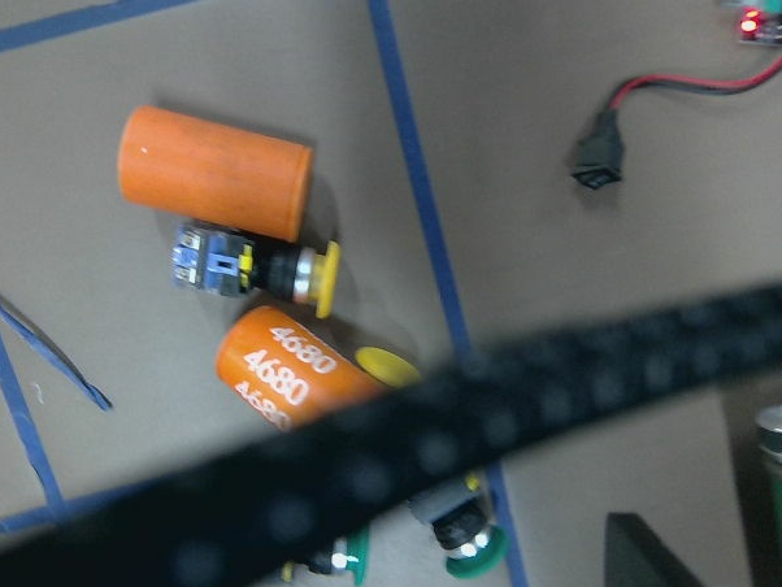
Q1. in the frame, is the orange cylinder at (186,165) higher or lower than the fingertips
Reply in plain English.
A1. The orange cylinder at (186,165) is higher in the frame.

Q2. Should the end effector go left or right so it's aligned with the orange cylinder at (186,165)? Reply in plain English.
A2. Hmm, left.

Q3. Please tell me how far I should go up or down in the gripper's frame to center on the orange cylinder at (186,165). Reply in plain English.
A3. Target offset 110 mm up.

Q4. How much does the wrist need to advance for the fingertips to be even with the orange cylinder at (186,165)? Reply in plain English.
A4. 118 mm.

